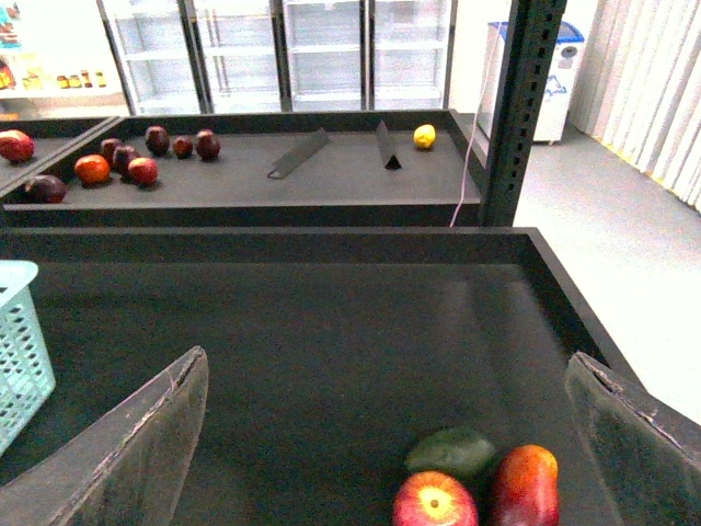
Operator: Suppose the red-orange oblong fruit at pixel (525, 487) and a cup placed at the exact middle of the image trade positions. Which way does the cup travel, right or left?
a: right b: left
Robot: a
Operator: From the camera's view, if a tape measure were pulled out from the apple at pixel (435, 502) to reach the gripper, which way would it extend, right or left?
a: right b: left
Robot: b
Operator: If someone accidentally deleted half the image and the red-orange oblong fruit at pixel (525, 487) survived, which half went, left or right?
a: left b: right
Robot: a
